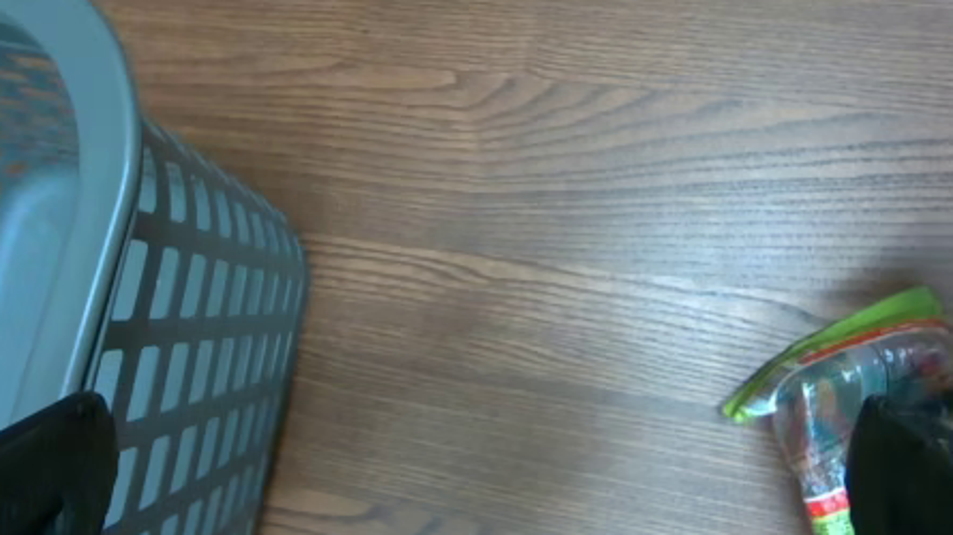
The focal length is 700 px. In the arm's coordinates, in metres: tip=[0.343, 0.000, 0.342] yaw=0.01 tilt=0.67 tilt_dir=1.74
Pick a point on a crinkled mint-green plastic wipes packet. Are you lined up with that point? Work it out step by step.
Crinkled mint-green plastic wipes packet: at (876, 354)
Going straight down, the gripper lands at: (539, 356)
Error right in the picture ≈ 0.183 m
Error up in the picture ≈ 0.005 m
Picture right, in the arm's axes = (cos(yaw), sin(yaw)) = (cos(0.01), sin(0.01)) = (1.000, 0.010)
Picture up, in the arm's axes = (-sin(yaw), cos(yaw)) = (-0.010, 1.000)
Move = error right × picture right + error up × picture up = 0.183 × (1.000, 0.010) + 0.005 × (-0.010, 1.000) = (0.183, 0.007) m
Goal = tip + move = (0.343, 0.000) + (0.183, 0.007) = (0.526, 0.007) m
Length of the move = √(0.183² + 0.007²) = 0.183 m
Lined up (within 0.02 m)? 0.183 ≥ 0.02, so no
